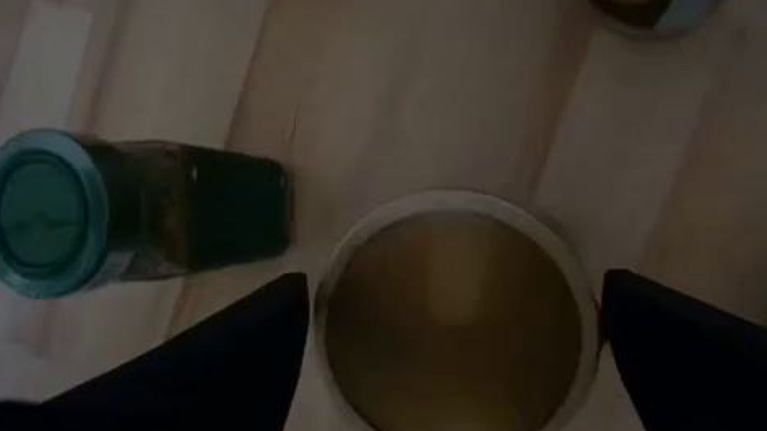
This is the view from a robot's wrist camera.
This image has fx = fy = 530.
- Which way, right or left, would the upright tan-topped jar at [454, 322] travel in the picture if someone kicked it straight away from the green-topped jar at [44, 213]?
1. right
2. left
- 1.
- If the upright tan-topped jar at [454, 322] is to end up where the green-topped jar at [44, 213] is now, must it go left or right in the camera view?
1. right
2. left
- 2.
